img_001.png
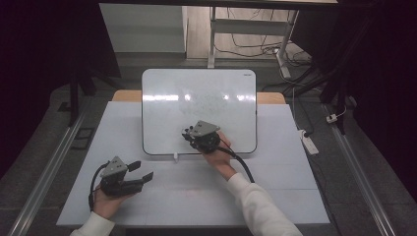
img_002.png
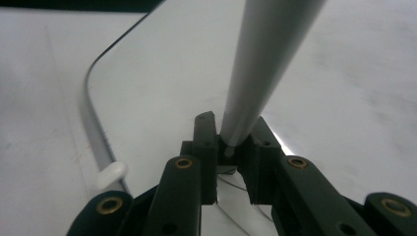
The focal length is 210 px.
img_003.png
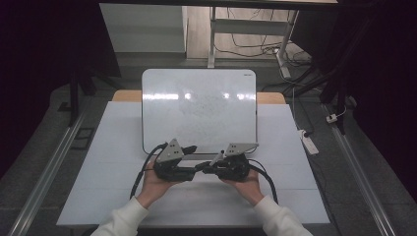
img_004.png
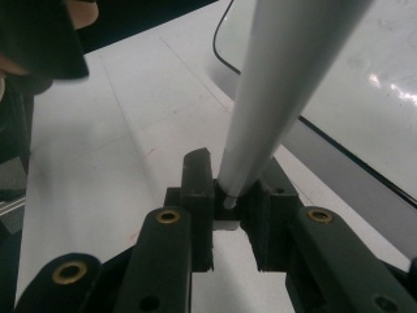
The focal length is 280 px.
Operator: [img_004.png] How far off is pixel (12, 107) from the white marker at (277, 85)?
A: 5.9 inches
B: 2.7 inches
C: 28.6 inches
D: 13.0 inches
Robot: D: 13.0 inches
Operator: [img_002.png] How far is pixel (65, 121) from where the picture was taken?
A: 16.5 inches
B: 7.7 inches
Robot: B: 7.7 inches
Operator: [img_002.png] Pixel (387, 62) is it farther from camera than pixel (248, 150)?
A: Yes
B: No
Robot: A: Yes
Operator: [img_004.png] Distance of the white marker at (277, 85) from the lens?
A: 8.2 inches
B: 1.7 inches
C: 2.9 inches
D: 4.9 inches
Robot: B: 1.7 inches
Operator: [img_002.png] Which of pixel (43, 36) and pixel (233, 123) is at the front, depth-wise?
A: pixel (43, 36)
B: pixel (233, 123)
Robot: B: pixel (233, 123)
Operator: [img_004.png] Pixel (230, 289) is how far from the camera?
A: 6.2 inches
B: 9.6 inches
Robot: A: 6.2 inches
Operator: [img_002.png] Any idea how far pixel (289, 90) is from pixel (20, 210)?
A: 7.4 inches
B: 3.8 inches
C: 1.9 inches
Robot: A: 7.4 inches
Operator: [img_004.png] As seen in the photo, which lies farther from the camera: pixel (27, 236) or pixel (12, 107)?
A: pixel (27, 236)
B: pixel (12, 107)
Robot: B: pixel (12, 107)
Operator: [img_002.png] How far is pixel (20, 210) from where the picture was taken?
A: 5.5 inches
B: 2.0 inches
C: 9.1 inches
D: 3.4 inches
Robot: A: 5.5 inches
